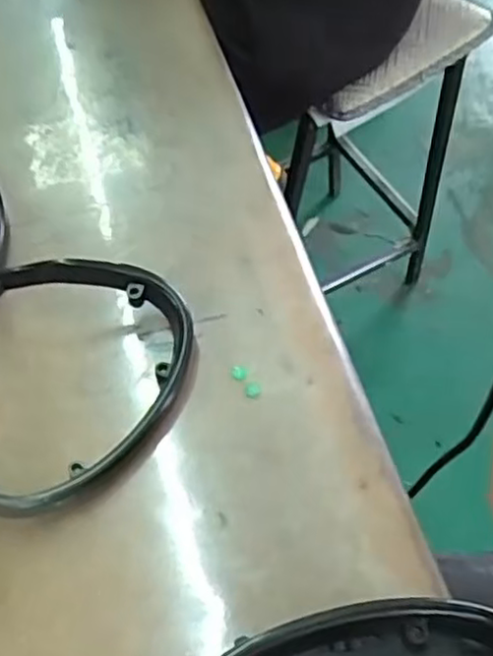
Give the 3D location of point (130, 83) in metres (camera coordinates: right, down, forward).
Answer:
(-0.096, -0.193, 0.603)

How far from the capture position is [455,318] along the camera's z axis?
1423 millimetres

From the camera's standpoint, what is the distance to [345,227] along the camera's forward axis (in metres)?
1.554

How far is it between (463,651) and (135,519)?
18.5 centimetres

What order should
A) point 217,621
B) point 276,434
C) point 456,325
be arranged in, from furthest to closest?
point 456,325 > point 276,434 > point 217,621

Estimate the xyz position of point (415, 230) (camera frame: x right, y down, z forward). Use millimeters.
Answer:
(316, -168, 1333)

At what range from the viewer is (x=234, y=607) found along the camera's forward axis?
0.343 meters

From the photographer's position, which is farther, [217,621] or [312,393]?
[312,393]

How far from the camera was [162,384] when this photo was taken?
0.417m

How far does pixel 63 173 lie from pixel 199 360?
19.9 centimetres

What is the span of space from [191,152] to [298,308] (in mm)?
175

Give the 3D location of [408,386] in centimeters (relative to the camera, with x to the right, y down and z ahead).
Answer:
(30.7, 11.9, 129.2)

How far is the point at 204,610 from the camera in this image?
342mm

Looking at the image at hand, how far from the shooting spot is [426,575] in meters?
0.351

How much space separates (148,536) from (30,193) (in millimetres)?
286

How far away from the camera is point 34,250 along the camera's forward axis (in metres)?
0.497

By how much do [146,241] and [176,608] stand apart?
259 mm

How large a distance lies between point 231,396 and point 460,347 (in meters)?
1.054

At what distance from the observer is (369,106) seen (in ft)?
3.022

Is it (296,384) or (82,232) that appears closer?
(296,384)

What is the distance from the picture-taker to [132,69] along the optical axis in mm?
611

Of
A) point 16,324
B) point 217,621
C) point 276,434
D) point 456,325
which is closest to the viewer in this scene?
point 217,621

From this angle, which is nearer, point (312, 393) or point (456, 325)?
point (312, 393)
